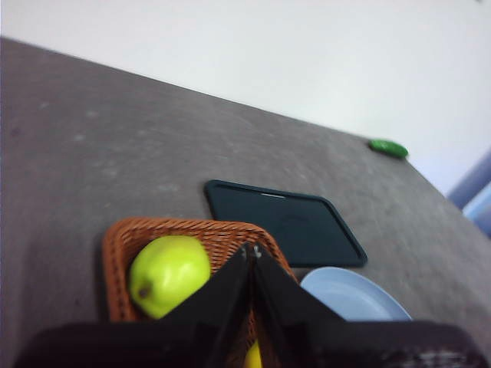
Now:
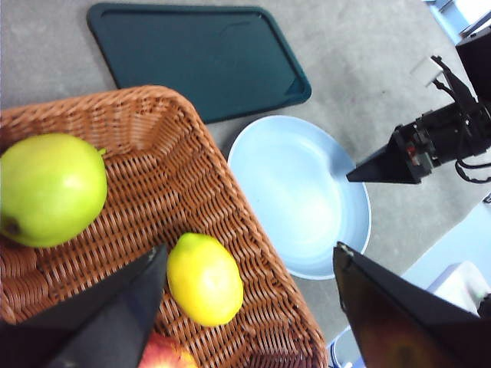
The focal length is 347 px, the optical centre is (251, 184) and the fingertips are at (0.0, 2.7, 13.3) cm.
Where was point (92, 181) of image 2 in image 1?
[201, 268]
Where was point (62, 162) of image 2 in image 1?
[186, 251]
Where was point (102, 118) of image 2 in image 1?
[210, 238]
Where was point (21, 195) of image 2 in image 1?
[158, 266]
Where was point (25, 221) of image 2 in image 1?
[156, 285]
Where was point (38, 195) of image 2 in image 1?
[169, 268]
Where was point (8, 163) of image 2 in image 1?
[153, 246]
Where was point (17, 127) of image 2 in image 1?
[158, 231]
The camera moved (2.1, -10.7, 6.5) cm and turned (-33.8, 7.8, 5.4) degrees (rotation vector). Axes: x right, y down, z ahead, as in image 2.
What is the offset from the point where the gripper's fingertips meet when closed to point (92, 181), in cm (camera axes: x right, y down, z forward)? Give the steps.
In image 1: (201, 268)
Lens distortion: small
Corrected for the turn = (201, 268) rotated by (33.8, -7.8, -5.4) degrees = (146, 63)
Parallax in y = 63 - 181 = -118 px
Pixels from centre = 63 - 184 = -121 px
Depth = (focal length * move down - pixels from centre * move ahead) / parallax = (347 * (-10.7) - (-121) * 6.5) / (-118) = (-3712.9 - (-786.5)) / (-118) = -2926.4 / (-118) = 24.8 cm
Right of the camera = (x - centre x) * depth / focal length = (92 - 251) * 24.8 / 347 = -11.4 cm
Down from the camera = (y - centre y) * depth / focal length = (181 - 184) * 24.8 / 347 = -0.2 cm
Offset = (right, down, depth) - fingertips = (-11.4, -0.2, 24.8) - (0.0, 2.7, 13.3) = (-11.4, -2.9, 11.5) cm
If I closed now, would that point be between the fingertips? no
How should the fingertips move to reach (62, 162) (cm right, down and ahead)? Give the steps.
In image 1: (186, 251)
Lens distortion: small
Corrected for the turn = (186, 251) rotated by (33.8, -7.8, -5.4) degrees = (125, 45)
Parallax in y = 45 - 162 = -117 px
Pixels from centre = 45 - 184 = -139 px
Depth = (focal length * move down - pixels from centre * move ahead) / parallax = (347 * (-10.7) - (-139) * 6.5) / (-117) = (-3712.9 - (-903.5)) / (-117) = -2809.4 / (-117) = 24.0 cm
Right of the camera: about -12.9 cm
Down from the camera: about -1.5 cm
Offset = (right, down, depth) - fingertips = (-12.9, -1.5, 24.0) - (0.0, 2.7, 13.3) = (-12.9, -4.2, 10.7) cm
If I closed now, would that point be between the fingertips? no
